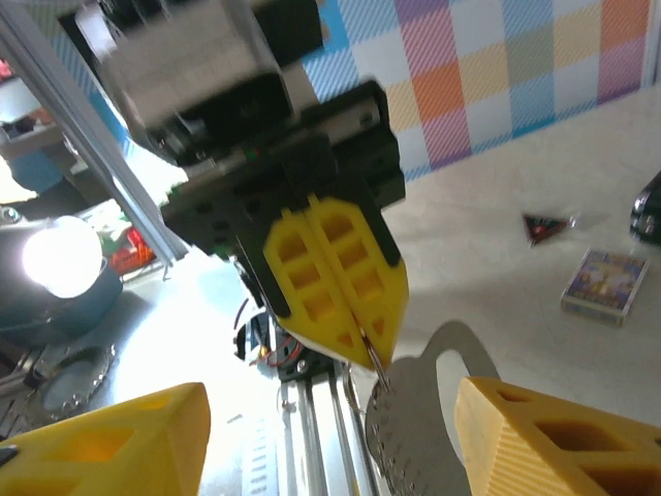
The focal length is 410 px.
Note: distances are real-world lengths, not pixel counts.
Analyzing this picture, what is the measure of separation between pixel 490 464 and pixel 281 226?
0.10 metres

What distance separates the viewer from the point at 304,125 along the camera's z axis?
6.65 inches

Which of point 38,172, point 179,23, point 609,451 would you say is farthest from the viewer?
point 38,172

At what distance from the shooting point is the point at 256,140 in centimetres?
16.9

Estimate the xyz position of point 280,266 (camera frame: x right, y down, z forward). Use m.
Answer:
(-0.016, 0.006, 0.147)

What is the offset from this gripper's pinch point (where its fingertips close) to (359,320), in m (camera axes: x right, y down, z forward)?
(0.011, -0.010, 0.050)

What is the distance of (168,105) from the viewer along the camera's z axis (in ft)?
0.32

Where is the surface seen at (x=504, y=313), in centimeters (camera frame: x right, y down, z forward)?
(20.6, 7.4, 46.7)

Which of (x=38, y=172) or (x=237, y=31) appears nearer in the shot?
(x=237, y=31)

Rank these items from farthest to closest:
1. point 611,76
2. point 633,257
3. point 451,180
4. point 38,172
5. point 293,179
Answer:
point 38,172 → point 611,76 → point 451,180 → point 633,257 → point 293,179

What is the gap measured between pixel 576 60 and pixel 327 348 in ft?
2.81

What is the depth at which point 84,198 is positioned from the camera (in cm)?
115.7

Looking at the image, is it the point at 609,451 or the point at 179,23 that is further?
the point at 179,23

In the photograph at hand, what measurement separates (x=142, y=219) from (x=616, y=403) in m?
0.76

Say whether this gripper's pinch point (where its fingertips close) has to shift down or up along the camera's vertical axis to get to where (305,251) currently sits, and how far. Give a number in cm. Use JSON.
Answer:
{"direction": "up", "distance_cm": 3.4}

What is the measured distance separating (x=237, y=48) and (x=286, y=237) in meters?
0.07

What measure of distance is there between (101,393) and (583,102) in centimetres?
100.0

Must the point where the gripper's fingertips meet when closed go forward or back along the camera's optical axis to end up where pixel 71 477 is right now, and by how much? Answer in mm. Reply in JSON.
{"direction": "back", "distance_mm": 34}

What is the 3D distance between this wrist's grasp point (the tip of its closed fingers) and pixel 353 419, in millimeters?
369

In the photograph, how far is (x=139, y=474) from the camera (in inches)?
2.45

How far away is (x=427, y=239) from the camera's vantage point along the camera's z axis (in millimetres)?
617

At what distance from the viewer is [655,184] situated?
1.485 feet

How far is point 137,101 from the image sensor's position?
98mm

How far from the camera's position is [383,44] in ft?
2.23

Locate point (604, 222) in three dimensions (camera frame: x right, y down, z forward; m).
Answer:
(0.360, -0.034, 0.519)

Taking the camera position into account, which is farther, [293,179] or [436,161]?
[436,161]

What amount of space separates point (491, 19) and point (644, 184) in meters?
0.37
